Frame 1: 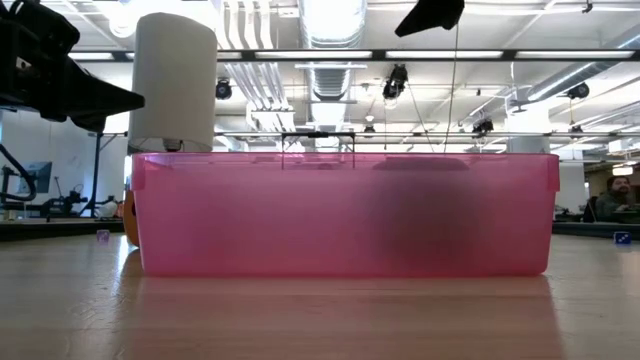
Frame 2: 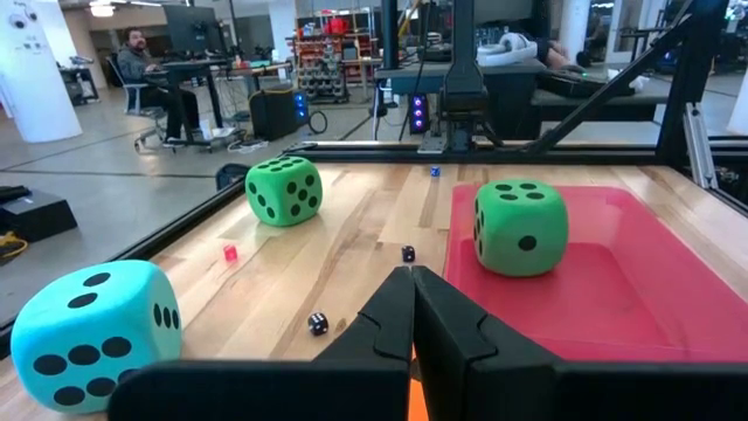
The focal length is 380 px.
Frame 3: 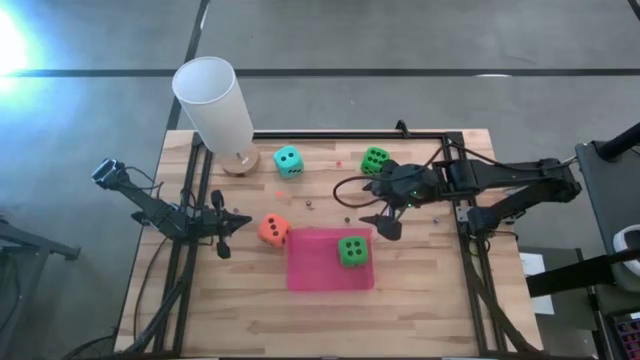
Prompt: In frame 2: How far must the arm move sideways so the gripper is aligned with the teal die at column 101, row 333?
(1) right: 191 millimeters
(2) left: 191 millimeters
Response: (2)

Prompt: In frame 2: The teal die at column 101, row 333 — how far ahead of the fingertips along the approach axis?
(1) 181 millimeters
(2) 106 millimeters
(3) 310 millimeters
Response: (2)

